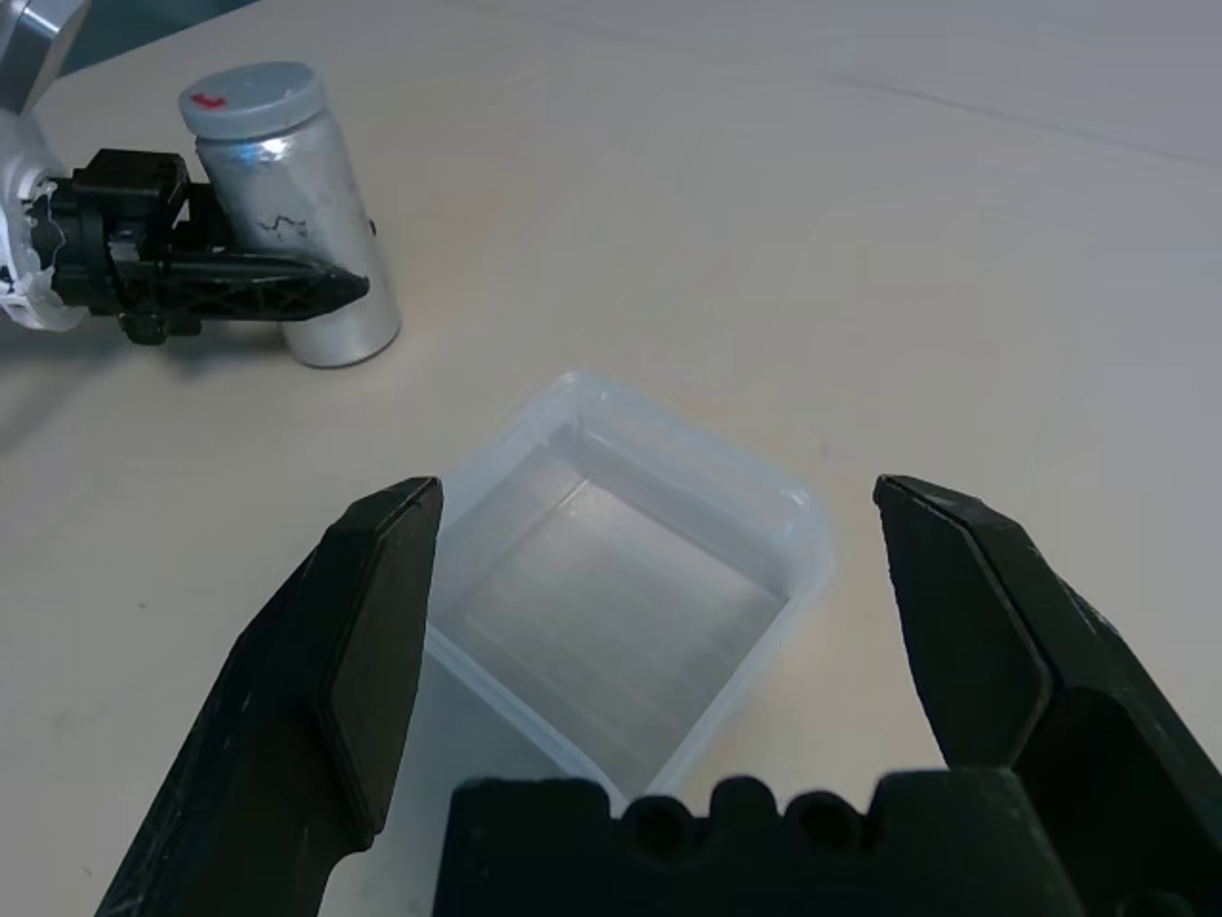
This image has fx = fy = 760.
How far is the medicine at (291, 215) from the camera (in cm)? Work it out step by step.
Real size ≈ 5.3 cm
Endpoints: (237, 237), (358, 189)
Apparent size = √((358 - 237)² + (237 - 189)²) = 130 px
Distance = focal length × real size / apparent size = 760 × 5.3 / 130 = 31.0 cm
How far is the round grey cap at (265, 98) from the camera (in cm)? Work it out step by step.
Real size ≈ 5.1 cm
Endpoints: (183, 115), (321, 87)
Apparent size = √((321 - 183)² + (115 - 87)²) = 141 px
Distance = focal length × real size / apparent size = 760 × 5.1 / 141 = 27.5 cm
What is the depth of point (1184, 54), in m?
0.49
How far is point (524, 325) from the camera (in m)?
0.36
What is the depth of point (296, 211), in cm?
30.6
